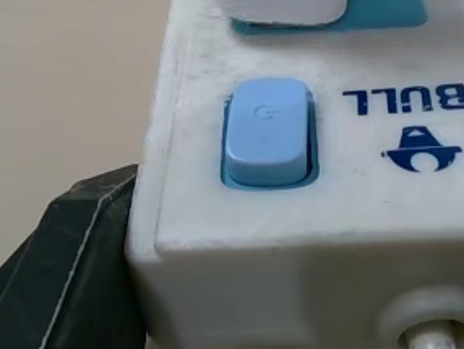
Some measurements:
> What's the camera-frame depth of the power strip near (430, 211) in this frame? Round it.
0.08 m
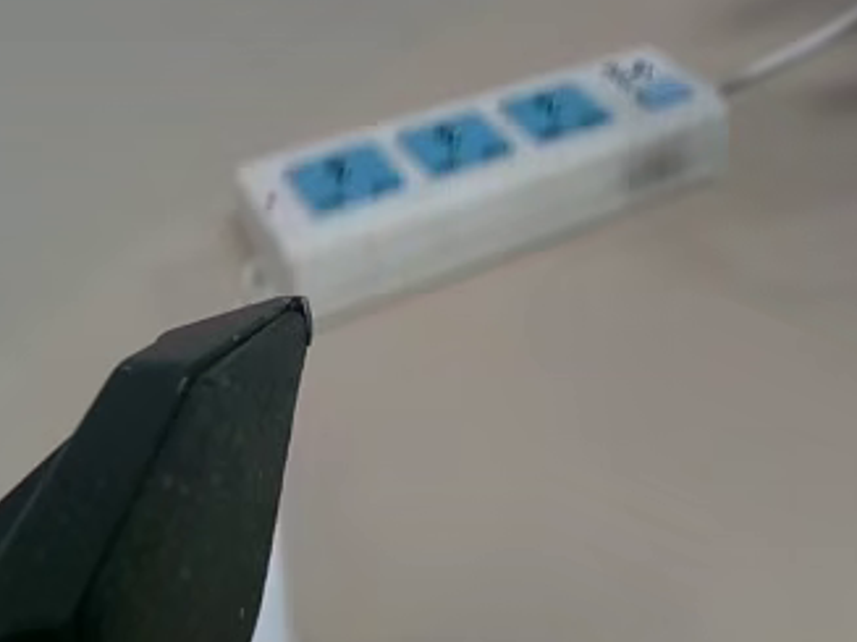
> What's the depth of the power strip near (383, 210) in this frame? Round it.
0.34 m
